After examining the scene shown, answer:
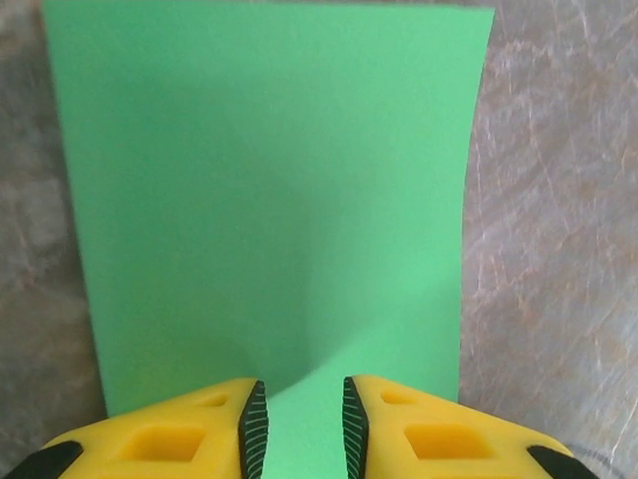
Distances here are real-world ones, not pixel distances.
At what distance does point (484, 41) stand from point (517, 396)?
12.3cm

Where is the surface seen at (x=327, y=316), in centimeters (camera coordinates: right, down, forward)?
(0.2, 1.7, 10.1)

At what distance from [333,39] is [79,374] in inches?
2.89

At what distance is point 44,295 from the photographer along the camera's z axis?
6.6cm

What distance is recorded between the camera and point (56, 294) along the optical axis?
6.6 centimetres

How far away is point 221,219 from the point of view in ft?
0.259

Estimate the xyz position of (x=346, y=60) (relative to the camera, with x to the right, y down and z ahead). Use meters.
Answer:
(0.005, -0.035, 0.088)

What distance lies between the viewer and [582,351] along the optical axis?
0.649 feet

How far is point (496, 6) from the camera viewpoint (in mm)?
114

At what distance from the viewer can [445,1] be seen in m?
0.103

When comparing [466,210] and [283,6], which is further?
[466,210]

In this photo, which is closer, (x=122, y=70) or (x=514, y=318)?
(x=122, y=70)

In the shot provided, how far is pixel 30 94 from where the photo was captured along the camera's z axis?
0.193 ft

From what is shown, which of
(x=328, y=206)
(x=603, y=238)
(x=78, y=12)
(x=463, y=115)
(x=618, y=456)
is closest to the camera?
(x=78, y=12)

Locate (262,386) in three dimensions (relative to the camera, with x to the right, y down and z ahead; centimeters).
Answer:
(-1.1, 2.9, 9.0)

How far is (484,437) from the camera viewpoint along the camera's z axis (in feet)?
0.221

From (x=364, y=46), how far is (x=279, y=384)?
0.234 ft

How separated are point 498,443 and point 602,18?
14.5cm

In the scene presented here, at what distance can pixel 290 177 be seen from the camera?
86mm

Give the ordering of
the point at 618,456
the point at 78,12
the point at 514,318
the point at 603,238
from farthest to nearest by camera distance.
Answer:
the point at 618,456
the point at 603,238
the point at 514,318
the point at 78,12

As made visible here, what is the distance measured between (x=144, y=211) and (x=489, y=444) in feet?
0.200

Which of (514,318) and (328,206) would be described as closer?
(328,206)

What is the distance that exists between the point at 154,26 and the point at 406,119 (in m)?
0.058
